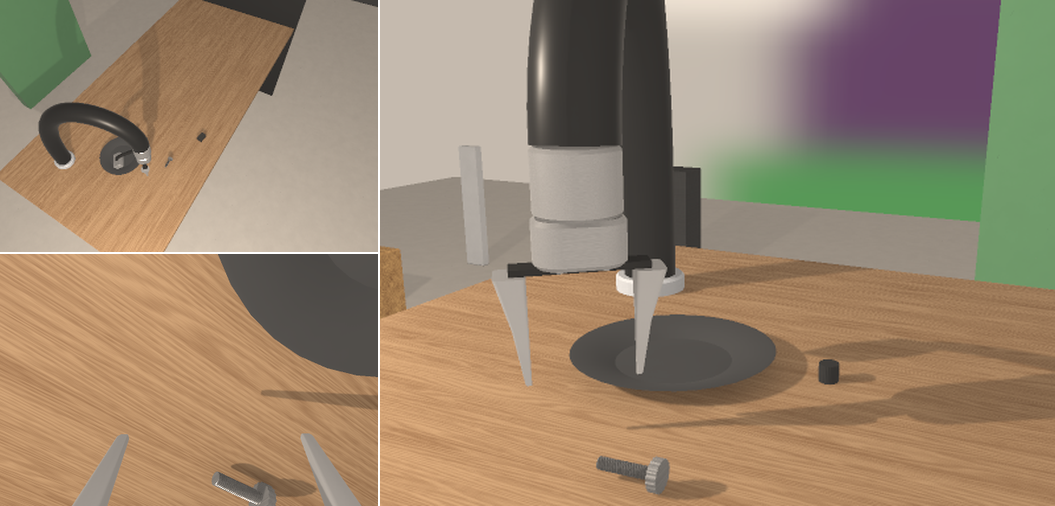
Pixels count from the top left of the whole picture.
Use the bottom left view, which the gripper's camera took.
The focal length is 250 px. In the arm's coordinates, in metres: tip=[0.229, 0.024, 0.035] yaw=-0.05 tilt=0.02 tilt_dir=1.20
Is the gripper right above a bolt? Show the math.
Bolt: pixel (257, 496)
Going straight down, the gripper lands at: (213, 382)
Offset right in the picture ~ 0.033 m
Offset up in the picture ~ -0.097 m
Picture right, in the arm's axes = (cos(yaw), sin(yaw)) = (cos(-0.05), sin(-0.05)) = (0.999, -0.050)
Picture up, in the arm's axes = (-sin(yaw), cos(yaw)) = (0.050, 0.999)
Move = offset right * picture right + offset up * picture up = 0.033 * (0.999, -0.050) + (-0.097) * (0.050, 0.999) = (0.028, -0.099) m
New position = tip + move = (0.229, 0.024) + (0.028, -0.099) = (0.257, -0.075) m
Distance to move = sqrt(0.028**2 + (-0.099)**2) = 0.103 m
Lined up (within 0.02 m)? 0.103 >= 0.02, so no
